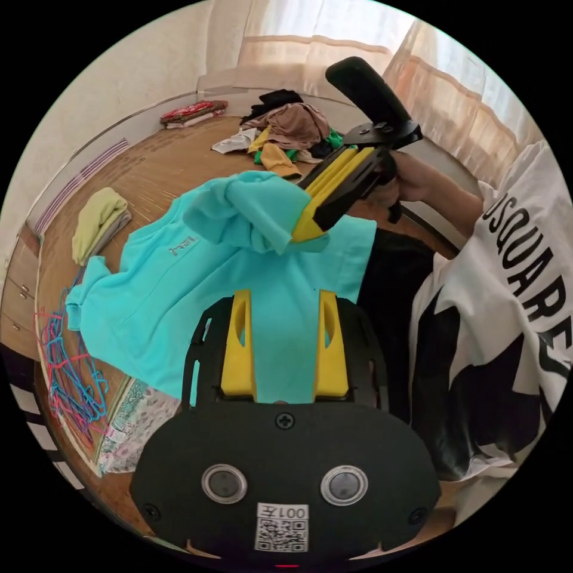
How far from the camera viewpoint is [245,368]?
0.226 feet

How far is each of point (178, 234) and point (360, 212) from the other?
1.473m

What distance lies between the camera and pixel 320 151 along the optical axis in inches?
23.25

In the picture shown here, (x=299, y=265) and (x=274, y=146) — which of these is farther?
(x=274, y=146)

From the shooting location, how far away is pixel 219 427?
0.042 meters

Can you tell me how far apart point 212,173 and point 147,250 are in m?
0.397

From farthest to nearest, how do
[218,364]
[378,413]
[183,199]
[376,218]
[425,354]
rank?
[376,218]
[183,199]
[425,354]
[218,364]
[378,413]

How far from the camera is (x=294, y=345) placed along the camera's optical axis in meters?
0.222

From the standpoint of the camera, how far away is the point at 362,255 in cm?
27.7

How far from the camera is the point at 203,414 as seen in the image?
45 mm

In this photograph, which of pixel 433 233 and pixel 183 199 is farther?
pixel 433 233

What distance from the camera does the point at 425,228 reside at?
1.448 metres

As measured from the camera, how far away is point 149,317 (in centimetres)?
26.4

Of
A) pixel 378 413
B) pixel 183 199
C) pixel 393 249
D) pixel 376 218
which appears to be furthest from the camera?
pixel 376 218

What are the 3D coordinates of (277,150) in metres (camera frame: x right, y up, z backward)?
(-0.046, 0.508, -0.485)

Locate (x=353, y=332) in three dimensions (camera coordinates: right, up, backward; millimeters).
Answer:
(34, -23, -86)

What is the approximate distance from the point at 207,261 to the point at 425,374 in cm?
41.5

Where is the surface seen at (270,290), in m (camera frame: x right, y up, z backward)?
(-0.032, 0.000, -0.269)

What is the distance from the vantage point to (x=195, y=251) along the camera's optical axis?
13.22 inches

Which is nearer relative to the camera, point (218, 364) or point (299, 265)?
point (218, 364)

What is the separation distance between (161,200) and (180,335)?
1.589 ft

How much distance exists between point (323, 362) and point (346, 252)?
24.7 cm

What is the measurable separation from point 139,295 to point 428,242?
2.132 metres
